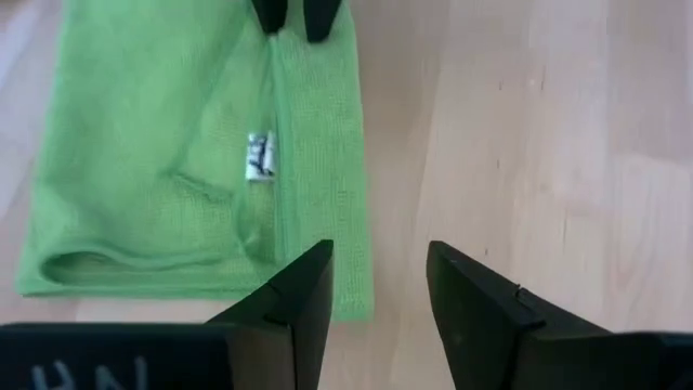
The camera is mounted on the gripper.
Please give distance of the white tag located at (258, 155) from point (315, 268). I need it in millimeters.
Answer:
95
Estimate depth: point (42, 106). I need it in millimeters.
Answer:
176
Would you say the white tag located at (258, 155) sits under 400 mm away from the camera? True or false?
Answer:
true
How far is point (42, 106) located from point (74, 205), in millimeters?
Answer:
67
